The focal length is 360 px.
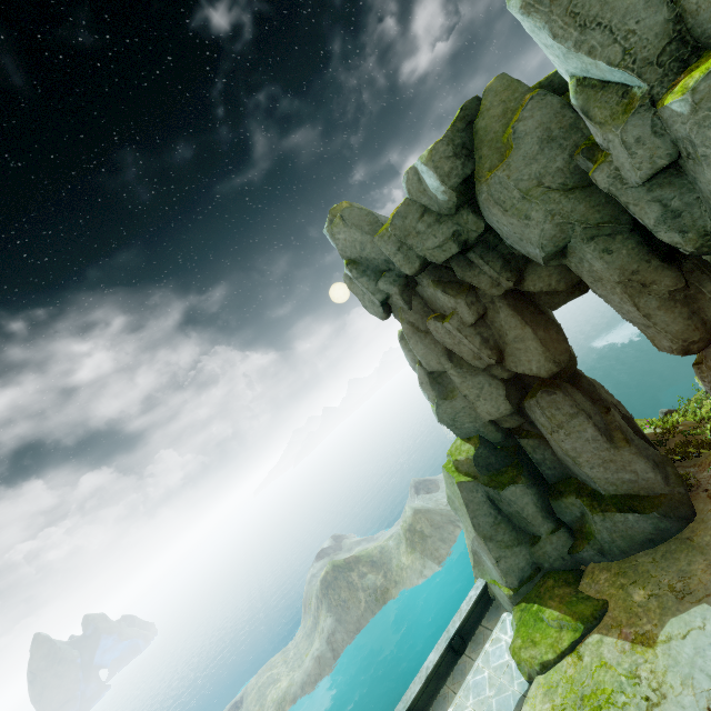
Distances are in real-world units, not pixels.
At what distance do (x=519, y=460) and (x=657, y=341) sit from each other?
9.72 meters

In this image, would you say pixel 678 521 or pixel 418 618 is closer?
pixel 678 521

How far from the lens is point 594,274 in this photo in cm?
987

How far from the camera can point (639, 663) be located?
10898mm

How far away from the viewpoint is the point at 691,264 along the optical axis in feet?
28.2

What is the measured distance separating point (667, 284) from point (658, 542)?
1073cm

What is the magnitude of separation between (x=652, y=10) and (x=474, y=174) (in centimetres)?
475

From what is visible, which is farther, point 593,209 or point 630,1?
point 593,209

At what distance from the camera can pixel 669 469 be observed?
1416 cm

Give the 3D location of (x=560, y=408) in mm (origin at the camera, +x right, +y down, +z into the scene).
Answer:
(8874, 2285, 15391)

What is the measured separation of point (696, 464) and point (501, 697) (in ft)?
40.4

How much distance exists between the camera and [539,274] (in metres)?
12.6

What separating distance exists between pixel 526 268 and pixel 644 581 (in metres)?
12.0

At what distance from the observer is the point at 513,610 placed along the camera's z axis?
1588cm

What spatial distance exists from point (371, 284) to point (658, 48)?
1258cm

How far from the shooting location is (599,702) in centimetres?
1081

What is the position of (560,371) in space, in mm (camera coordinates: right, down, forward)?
(9004, 708, 15617)

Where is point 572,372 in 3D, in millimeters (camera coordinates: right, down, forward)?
(9775, 775, 16000)

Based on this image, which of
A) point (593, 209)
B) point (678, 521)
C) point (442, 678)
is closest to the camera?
point (593, 209)

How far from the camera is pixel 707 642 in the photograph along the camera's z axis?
33.3 ft

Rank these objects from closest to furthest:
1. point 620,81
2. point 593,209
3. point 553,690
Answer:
point 620,81 < point 593,209 < point 553,690

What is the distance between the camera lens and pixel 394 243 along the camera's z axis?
1500 centimetres

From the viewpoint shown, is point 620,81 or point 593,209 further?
point 593,209
